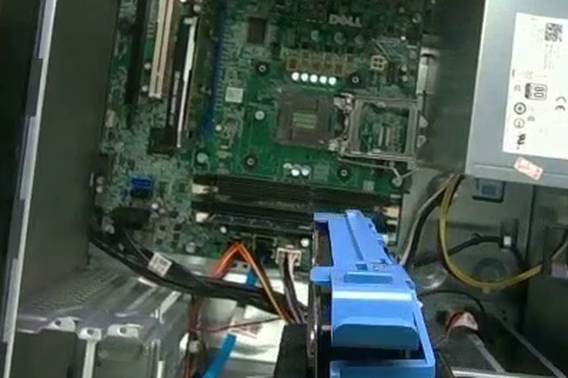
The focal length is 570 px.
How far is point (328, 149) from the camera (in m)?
0.449
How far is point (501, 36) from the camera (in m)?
0.314
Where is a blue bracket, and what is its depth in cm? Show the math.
Location: (384, 370)
Endpoints: (331, 345), (427, 335)
Apparent size = √((427 − 331)² + (345 − 335)²) = 97 px
Real size ≈ 2.1 cm
Depth = focal length × real size ÷ apparent size = 570 × 2.1 ÷ 97 = 12.3 cm
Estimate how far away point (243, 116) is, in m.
0.452
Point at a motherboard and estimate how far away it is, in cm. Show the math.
Location: (263, 109)
Endpoints: (110, 89), (418, 134)
Apparent size = √((418 − 110)² + (134 − 89)²) = 311 px
Real size ≈ 24.5 cm
Depth = focal length × real size ÷ apparent size = 570 × 24.5 ÷ 311 = 44.9 cm
